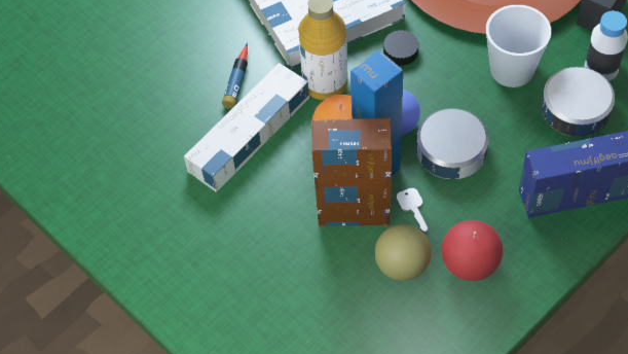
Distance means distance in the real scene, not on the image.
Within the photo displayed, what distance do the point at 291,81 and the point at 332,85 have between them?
0.168ft

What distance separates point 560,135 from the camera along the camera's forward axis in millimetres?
1456

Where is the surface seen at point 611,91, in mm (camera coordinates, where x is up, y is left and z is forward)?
(104, -359, 1445)

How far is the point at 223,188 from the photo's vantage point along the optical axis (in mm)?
1439

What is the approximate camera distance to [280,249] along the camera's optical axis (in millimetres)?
1391

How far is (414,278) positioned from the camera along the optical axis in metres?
1.340

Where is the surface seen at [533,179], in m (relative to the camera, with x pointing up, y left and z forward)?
(-0.003, -0.246, 1.335)

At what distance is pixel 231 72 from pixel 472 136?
12.54 inches

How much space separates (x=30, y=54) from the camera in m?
1.562

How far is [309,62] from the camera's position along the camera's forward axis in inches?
56.76

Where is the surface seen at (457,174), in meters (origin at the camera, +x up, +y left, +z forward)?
(0.003, -0.171, 1.416)

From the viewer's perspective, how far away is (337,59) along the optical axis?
1438 millimetres

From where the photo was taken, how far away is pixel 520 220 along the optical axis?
1.397 m

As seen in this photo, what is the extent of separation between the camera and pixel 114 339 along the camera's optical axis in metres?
2.087

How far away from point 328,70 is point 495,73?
213 millimetres
